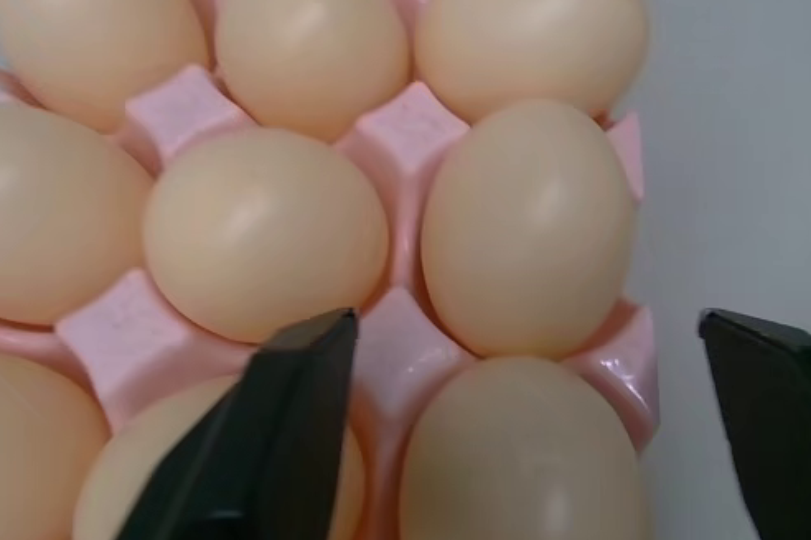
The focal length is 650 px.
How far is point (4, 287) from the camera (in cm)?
10.2
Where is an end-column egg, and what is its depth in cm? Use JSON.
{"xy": [526, 509], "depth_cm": 8.7}
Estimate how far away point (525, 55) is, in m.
0.117
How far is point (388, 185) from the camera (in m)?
0.122
